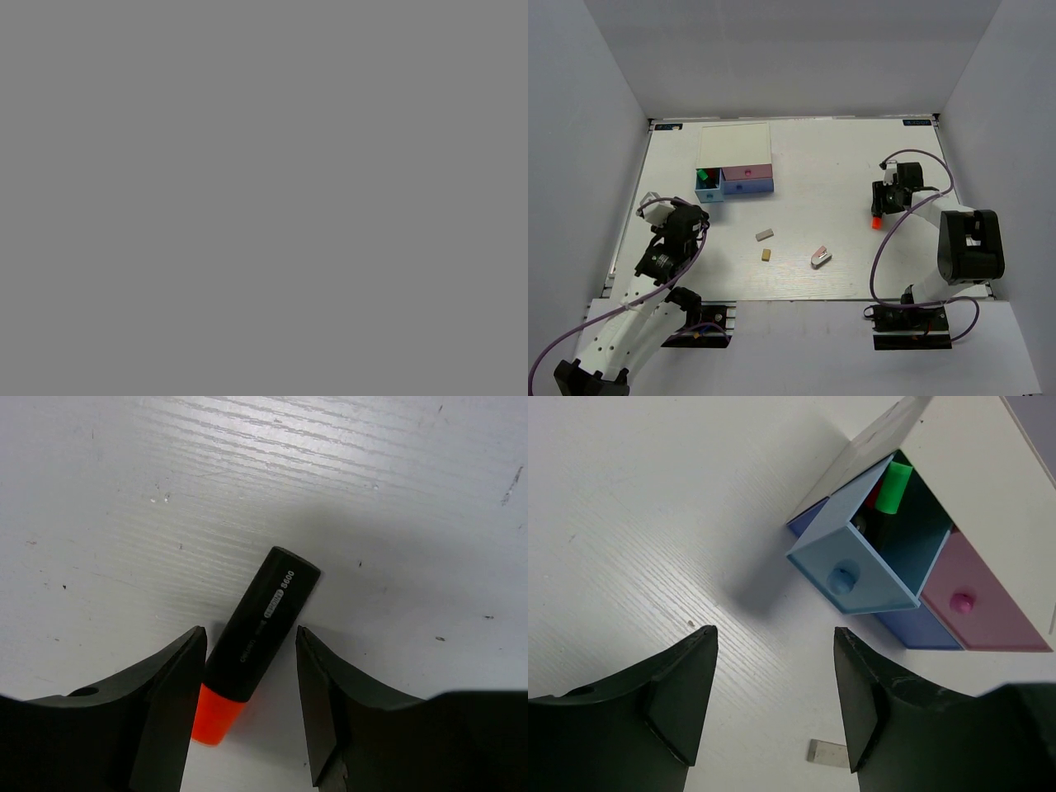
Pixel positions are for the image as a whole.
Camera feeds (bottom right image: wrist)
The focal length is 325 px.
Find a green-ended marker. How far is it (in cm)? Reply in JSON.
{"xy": [892, 485], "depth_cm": 21.6}
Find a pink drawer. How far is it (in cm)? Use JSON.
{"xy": [973, 607], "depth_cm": 29.1}
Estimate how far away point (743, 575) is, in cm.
32.1
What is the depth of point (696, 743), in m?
0.116
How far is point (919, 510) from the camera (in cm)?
26.6
